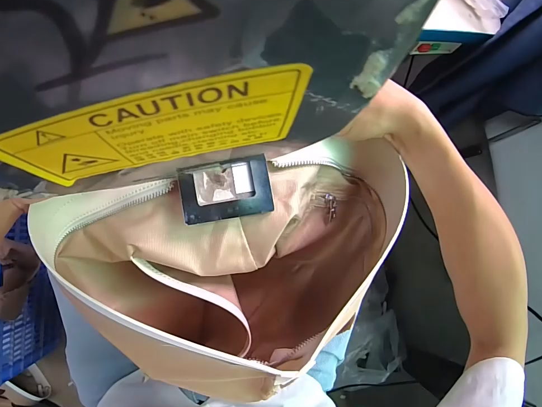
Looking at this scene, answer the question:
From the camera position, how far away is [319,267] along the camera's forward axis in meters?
0.409

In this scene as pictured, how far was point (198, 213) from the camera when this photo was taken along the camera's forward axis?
232 mm

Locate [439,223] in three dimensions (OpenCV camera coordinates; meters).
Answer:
(0.156, 0.016, 0.284)

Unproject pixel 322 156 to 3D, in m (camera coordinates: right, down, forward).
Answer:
(0.042, -0.036, 0.270)

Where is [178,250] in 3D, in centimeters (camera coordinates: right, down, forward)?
(-6.7, 3.5, 24.5)

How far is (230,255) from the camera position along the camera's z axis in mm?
249

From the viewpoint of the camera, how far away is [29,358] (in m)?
0.735

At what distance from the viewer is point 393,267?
1.010 m

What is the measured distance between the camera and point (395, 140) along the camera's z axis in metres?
0.271

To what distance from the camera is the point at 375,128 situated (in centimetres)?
25.2

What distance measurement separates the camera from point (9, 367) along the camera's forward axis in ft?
2.034

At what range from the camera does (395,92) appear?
0.804ft
